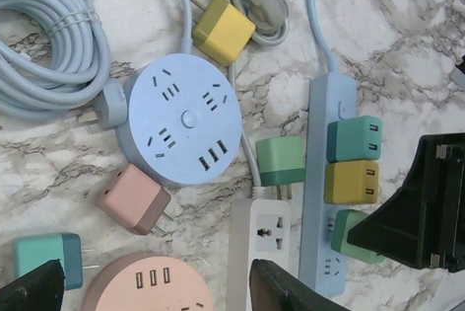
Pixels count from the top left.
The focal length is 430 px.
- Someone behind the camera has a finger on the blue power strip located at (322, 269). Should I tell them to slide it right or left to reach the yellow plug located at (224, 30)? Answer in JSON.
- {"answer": "left"}
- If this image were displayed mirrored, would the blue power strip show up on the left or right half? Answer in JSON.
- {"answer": "left"}
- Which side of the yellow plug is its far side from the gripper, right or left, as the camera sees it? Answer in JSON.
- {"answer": "right"}
